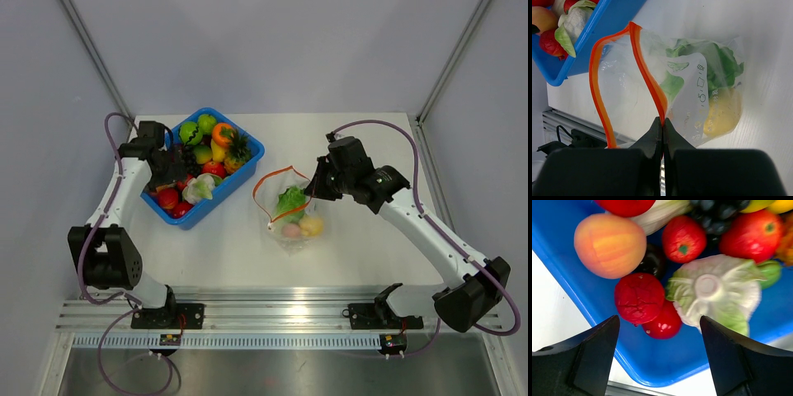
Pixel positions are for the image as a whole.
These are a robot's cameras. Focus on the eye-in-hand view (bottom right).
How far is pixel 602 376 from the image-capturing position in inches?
4.15

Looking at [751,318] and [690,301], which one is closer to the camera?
[690,301]

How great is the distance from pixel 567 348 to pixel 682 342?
0.198 metres

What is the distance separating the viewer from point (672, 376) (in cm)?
21.4

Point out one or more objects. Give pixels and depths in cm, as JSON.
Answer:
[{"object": "pale cabbage", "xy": [715, 291], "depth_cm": 18.5}, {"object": "blue bin", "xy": [654, 363], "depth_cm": 23.1}]

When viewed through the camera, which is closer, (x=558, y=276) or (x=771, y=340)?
(x=558, y=276)

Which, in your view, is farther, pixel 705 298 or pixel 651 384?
pixel 651 384

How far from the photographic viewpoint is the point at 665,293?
24.9 centimetres

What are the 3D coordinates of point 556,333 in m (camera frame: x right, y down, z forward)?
(-0.220, 0.071, 0.324)

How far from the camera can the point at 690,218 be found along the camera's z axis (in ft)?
0.703

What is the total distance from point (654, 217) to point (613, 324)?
0.532 feet

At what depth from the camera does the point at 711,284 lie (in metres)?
0.189

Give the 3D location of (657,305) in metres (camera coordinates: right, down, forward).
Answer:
(-0.007, 0.007, 0.197)

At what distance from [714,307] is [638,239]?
0.116 meters

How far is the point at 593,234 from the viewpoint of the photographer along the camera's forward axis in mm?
154

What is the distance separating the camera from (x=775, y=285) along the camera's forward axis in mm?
256

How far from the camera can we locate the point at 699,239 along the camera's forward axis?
21.2 cm

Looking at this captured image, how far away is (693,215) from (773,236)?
0.107 metres
